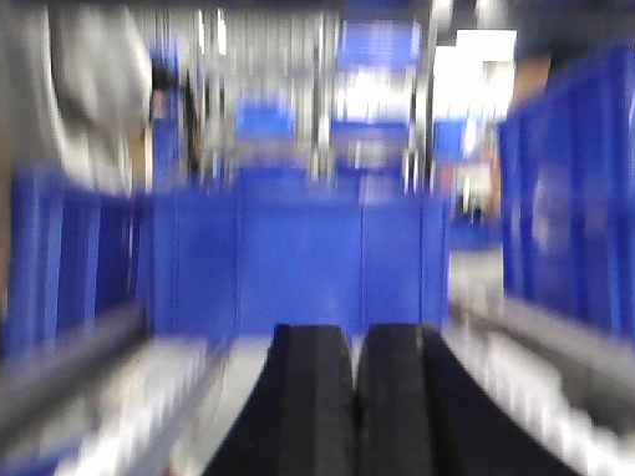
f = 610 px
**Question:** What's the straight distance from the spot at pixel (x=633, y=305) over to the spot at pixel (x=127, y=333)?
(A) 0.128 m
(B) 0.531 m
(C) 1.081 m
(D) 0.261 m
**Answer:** (B) 0.531 m

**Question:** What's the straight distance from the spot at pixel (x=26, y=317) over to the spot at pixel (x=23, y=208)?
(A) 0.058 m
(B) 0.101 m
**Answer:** (B) 0.101 m

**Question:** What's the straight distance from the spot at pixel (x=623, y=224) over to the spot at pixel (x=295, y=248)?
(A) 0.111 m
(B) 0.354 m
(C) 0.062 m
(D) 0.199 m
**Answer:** (B) 0.354 m

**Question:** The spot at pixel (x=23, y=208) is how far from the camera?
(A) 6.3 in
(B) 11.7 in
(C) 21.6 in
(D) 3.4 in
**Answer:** (C) 21.6 in

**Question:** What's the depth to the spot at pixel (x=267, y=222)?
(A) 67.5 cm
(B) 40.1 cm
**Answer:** (A) 67.5 cm

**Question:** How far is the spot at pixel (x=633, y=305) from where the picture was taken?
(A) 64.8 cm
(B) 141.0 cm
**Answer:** (A) 64.8 cm

